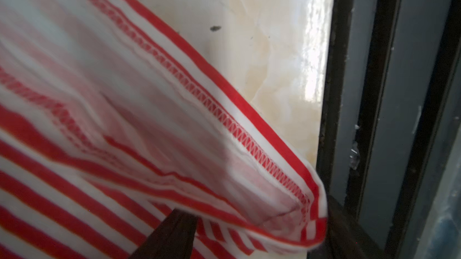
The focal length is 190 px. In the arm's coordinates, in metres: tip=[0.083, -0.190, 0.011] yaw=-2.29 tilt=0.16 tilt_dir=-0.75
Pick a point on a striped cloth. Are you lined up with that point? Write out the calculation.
Striped cloth: at (125, 135)
Spot straight below the gripper: (255, 210)
Gap right in the picture ≈ -0.055 m
Gap up in the picture ≈ 0.043 m
Picture right, in the arm's axes = (cos(yaw), sin(yaw)) = (cos(-2.29), sin(-2.29)) = (-0.659, -0.752)
Picture up, in the arm's axes = (-sin(yaw), cos(yaw)) = (0.752, -0.659)
Move = gap right × picture right + gap up × picture up = -0.055 × (-0.659, -0.752) + 0.043 × (0.752, -0.659) = (0.069, 0.013) m
Goal = tip + move = (0.083, -0.190) + (0.069, 0.013) = (0.152, -0.177) m
Length of the move = √(0.069² + 0.013²) = 0.070 m
Lined up (within 0.02 m)? 0.070 ≥ 0.02, so no
